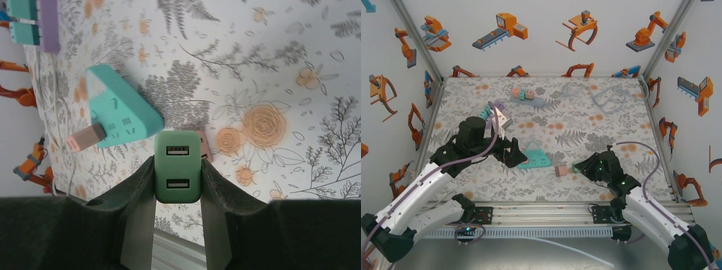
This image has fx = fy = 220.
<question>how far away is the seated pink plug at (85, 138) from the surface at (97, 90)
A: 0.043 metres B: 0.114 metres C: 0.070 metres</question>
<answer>C</answer>
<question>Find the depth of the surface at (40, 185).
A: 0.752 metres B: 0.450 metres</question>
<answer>A</answer>
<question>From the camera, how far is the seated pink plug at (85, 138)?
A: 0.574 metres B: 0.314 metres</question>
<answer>B</answer>
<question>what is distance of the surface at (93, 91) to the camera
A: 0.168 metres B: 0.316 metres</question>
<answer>B</answer>
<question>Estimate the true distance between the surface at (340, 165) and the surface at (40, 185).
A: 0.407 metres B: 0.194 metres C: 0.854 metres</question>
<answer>C</answer>
